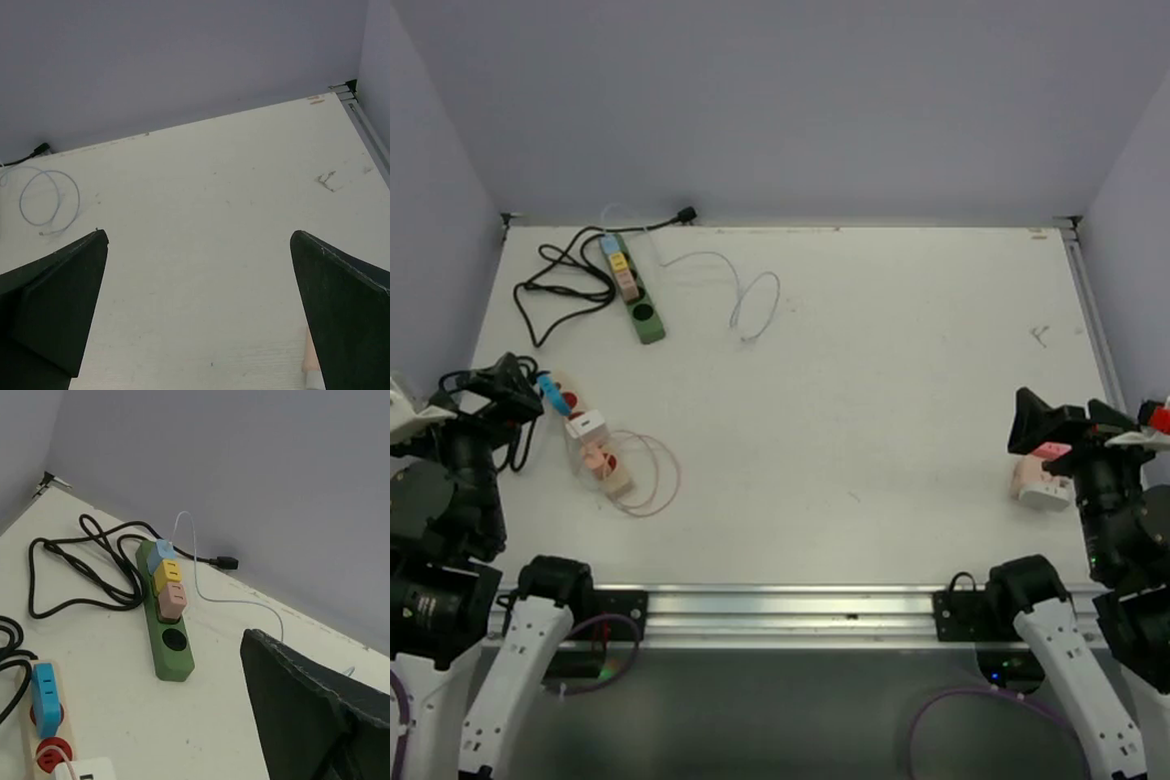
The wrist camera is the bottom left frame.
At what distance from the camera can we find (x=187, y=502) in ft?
2.548

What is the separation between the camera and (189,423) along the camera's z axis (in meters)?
0.689

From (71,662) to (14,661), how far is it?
82mm

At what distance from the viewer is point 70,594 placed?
604 mm

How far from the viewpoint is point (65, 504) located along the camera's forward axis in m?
0.733

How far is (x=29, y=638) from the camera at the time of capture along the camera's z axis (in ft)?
1.724

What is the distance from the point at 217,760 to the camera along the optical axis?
537 millimetres

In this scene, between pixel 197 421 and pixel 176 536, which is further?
pixel 176 536

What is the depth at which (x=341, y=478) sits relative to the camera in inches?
27.57

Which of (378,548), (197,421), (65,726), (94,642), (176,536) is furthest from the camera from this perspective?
(176,536)

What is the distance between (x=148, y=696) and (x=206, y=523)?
14.25 inches

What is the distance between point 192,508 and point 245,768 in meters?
0.438

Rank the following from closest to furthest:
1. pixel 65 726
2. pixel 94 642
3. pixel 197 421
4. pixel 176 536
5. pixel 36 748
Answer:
pixel 36 748
pixel 65 726
pixel 94 642
pixel 197 421
pixel 176 536

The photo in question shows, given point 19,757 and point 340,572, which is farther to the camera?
point 340,572

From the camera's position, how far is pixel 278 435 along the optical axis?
2.222 feet

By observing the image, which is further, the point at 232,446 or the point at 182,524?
the point at 182,524

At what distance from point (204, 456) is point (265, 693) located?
0.641m

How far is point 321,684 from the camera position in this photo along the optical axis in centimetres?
10.0

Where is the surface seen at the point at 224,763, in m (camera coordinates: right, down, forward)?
(0.034, 0.218, 0.539)

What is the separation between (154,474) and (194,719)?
423 mm

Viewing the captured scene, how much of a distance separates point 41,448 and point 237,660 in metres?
0.487

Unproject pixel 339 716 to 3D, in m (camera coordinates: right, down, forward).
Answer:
(0.027, 0.025, 0.086)

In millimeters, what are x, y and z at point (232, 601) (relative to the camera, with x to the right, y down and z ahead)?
(64, 27, 759)
